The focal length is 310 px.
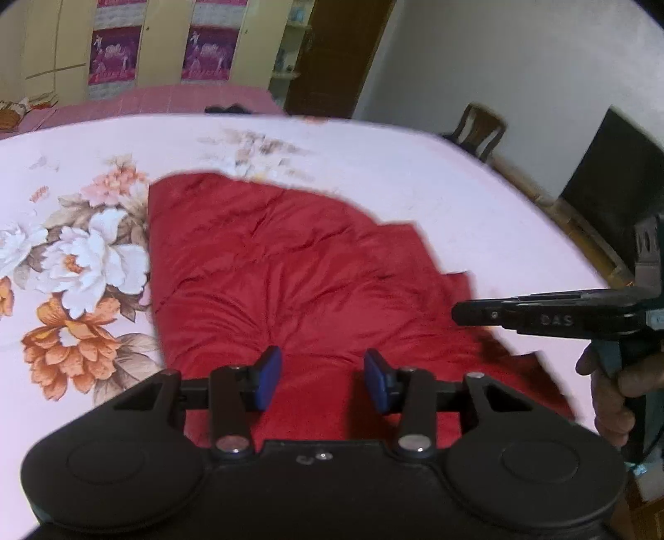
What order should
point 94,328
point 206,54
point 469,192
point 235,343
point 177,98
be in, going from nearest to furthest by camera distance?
point 235,343, point 94,328, point 469,192, point 177,98, point 206,54

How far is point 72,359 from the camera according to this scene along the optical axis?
6.44 inches

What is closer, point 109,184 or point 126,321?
point 126,321

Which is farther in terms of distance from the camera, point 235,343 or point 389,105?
point 389,105

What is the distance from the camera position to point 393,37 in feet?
8.15

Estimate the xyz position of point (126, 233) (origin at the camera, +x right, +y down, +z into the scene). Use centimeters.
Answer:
(-21.1, -4.6, 26.9)

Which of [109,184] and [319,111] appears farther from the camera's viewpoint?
[319,111]

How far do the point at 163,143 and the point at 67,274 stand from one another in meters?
0.28

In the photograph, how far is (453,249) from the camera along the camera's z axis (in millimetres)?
385

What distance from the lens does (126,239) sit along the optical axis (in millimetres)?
263

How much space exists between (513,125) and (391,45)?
5.600 feet

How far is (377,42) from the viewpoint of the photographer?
8.399ft

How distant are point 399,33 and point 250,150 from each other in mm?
3203

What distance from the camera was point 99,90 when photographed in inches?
57.82

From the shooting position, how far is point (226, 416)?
0.07 m

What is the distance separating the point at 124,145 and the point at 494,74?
2.59 meters

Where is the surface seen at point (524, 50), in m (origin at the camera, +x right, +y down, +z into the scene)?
(1.510, -1.727, 1.451)

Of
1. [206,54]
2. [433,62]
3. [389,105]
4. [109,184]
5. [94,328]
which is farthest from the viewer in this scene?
[389,105]

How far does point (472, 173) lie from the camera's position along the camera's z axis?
71.3 cm

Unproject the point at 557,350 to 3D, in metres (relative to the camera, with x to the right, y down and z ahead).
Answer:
(0.279, 0.089, 0.281)

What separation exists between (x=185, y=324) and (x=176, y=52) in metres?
2.49

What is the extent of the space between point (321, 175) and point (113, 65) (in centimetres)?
230.2

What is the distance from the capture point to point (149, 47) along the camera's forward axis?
1464 mm
